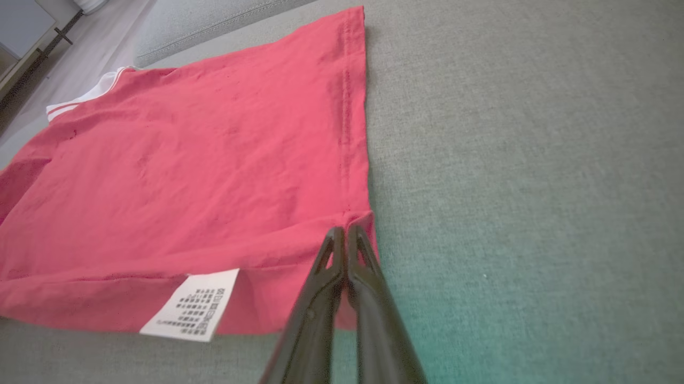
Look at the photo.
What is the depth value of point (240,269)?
5.3 in
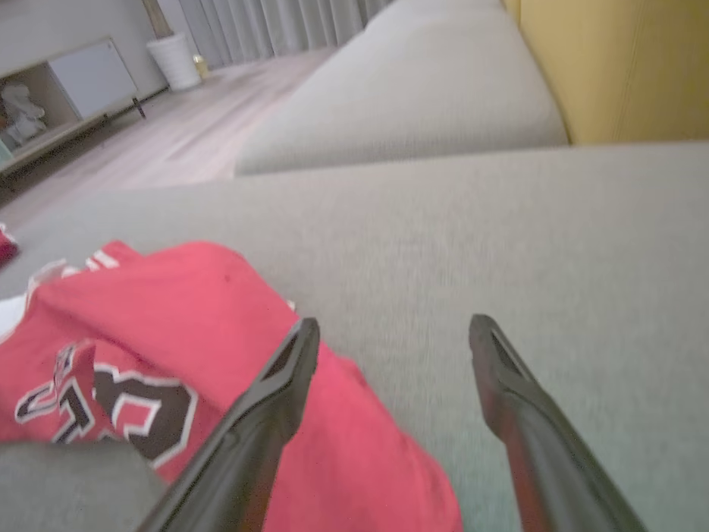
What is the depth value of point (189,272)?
9.4 in
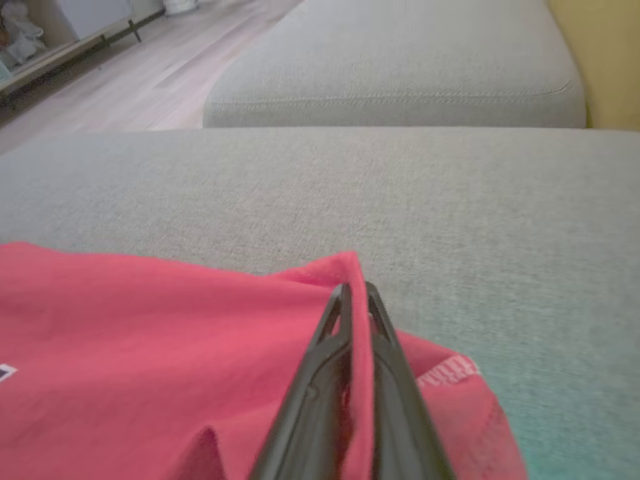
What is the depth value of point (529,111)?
15.0 in
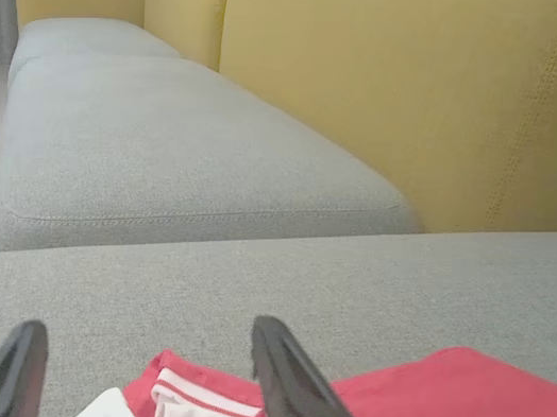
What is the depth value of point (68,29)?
82.2 in
